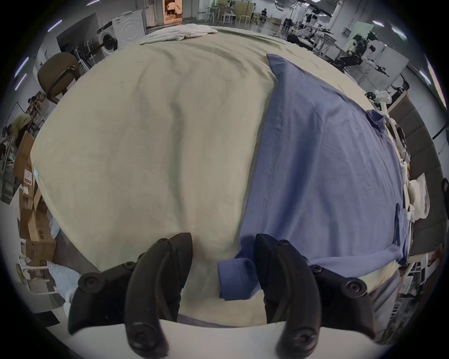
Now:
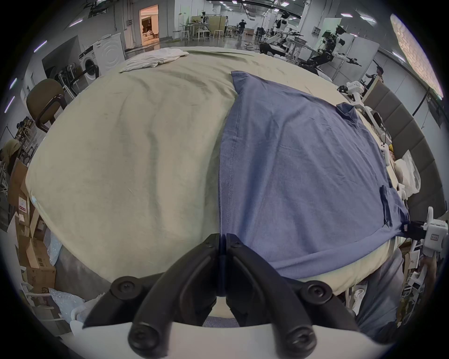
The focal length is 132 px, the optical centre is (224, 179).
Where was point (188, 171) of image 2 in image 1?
[221, 155]
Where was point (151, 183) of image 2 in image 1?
[171, 164]
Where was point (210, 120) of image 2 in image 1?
[247, 99]
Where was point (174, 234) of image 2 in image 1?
[196, 231]
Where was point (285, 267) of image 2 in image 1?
hidden
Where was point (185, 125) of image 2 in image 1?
[218, 100]
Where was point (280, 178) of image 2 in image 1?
[321, 179]
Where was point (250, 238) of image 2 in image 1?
hidden
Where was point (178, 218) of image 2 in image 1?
[204, 212]
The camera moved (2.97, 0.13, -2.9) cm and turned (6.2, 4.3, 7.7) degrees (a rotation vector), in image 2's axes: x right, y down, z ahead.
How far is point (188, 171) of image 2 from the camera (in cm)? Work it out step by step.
Match in image 1: (221, 155)
Lens distortion: small
Without the rotation = (221, 155) rotated by (-6.2, -4.3, -7.7) degrees = (209, 171)
Disparity in x = 209 - 188 = 21 px
Pixels from centre = 209 - 224 = -15 px
Depth = (focal length * move right - pixels from centre * move ahead) / disparity = (132 * 2.97 - (-15) * (-2.9)) / 21 = (392.04 - 43.5) / 21 = 348.54 / 21 = 16.6 cm
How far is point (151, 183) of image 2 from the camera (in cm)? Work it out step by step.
Match in image 1: (171, 164)
Lens distortion: too large to triangulate
Depth by eye ≈ 15.1 cm
